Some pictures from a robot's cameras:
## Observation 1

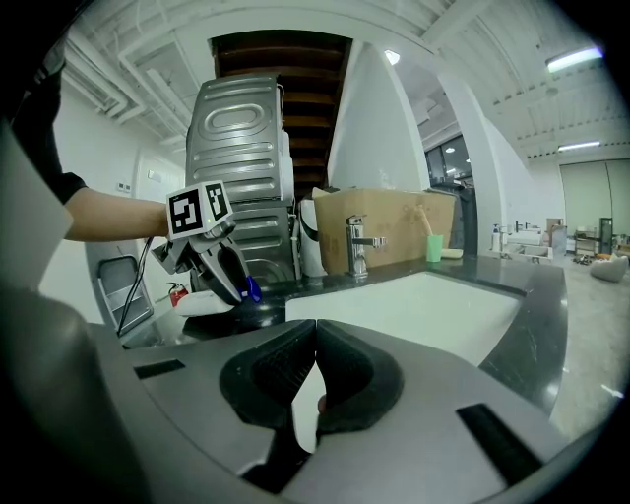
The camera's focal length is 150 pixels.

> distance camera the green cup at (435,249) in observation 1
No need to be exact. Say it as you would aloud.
forty-four centimetres
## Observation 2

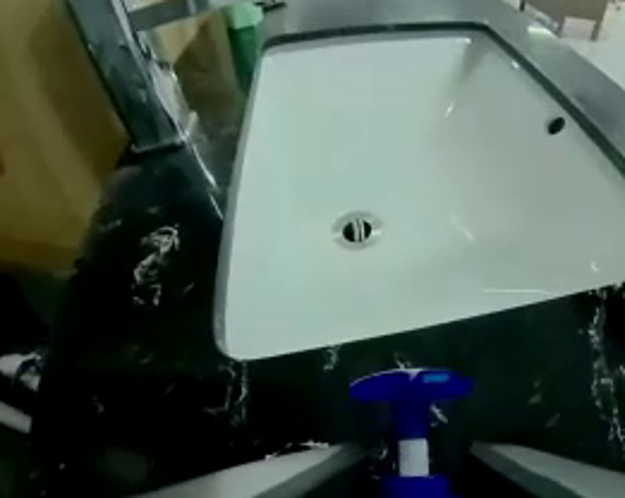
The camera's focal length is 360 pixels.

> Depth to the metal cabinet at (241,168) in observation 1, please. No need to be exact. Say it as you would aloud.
sixty centimetres
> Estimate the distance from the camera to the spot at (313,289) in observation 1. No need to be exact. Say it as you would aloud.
thirty-six centimetres
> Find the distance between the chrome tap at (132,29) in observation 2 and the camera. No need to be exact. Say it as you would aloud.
twenty-four centimetres
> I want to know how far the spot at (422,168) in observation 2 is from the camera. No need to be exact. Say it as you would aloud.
thirty-two centimetres
